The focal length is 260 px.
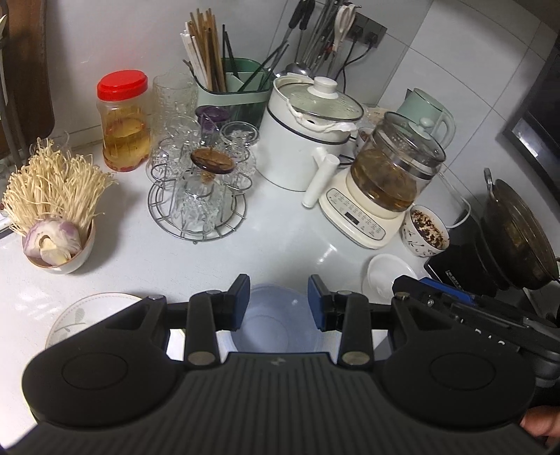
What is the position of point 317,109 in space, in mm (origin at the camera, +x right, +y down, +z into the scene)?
(62, -182, 403)

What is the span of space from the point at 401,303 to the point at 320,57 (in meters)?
0.56

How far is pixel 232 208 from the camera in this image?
1.468 feet

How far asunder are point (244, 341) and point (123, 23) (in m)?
0.54

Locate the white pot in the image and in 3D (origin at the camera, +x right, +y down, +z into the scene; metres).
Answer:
(300, 139), at (0.036, -0.137, 0.432)

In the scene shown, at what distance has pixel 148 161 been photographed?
457mm

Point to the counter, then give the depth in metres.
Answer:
[273, 252], 0.423 metres

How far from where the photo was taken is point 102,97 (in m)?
0.32

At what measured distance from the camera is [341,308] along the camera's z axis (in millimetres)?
106

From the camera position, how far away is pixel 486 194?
754 millimetres

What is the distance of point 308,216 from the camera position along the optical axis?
0.50 metres

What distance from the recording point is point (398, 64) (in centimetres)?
84.0

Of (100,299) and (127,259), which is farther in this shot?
(127,259)

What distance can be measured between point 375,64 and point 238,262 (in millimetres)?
835

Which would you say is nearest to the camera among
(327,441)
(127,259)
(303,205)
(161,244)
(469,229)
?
(327,441)

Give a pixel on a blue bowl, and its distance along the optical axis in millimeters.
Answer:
(276,321), 350 millimeters

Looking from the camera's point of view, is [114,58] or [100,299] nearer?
[100,299]

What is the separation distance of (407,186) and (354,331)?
442 millimetres

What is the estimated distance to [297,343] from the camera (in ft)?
1.10

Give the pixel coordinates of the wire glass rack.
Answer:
(160,218)

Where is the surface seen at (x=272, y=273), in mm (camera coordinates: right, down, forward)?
(-11, 82, 398)
